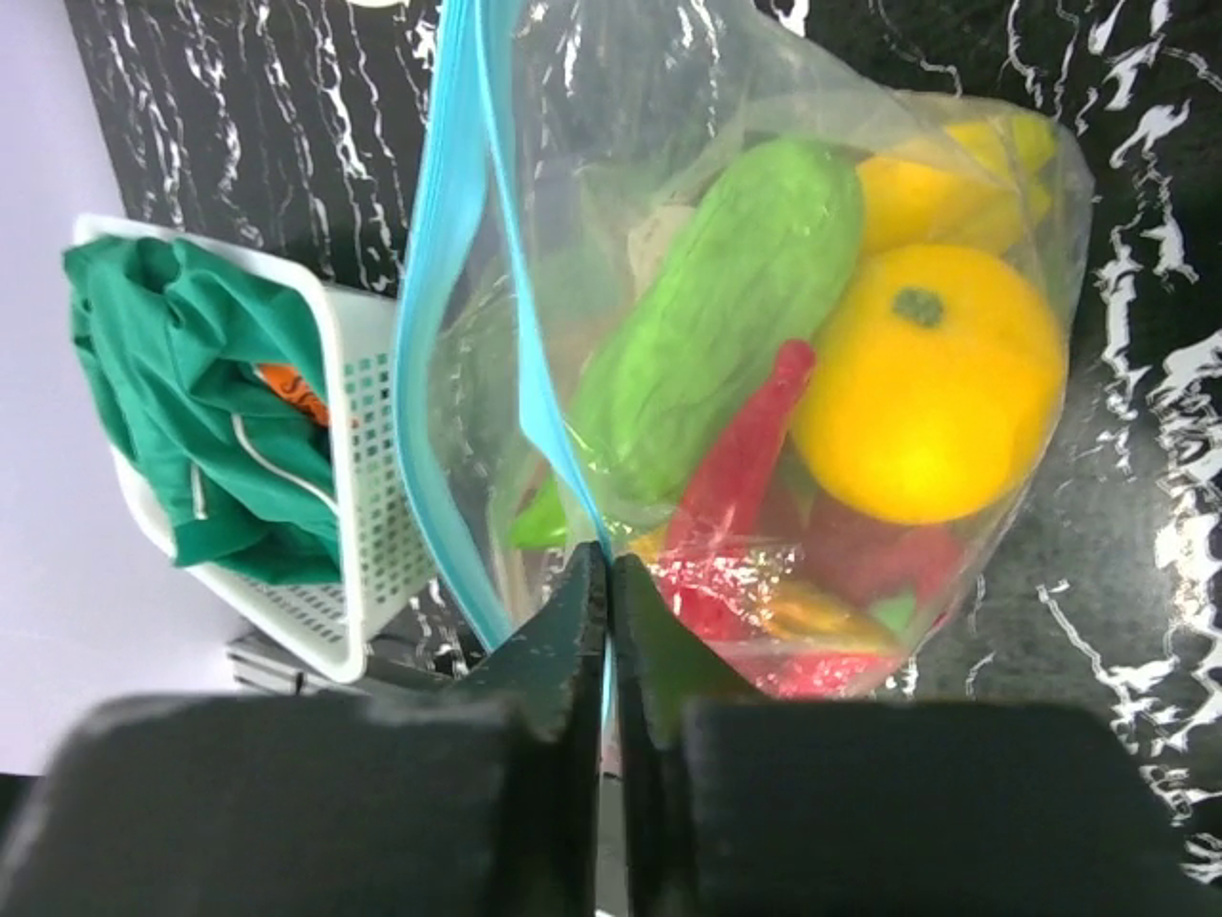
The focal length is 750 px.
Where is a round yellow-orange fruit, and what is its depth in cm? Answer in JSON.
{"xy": [930, 383], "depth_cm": 19.8}
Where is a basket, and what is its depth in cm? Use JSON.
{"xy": [363, 478], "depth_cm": 42.7}
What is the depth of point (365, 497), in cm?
43.3
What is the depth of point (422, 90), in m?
0.441
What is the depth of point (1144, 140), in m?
0.243
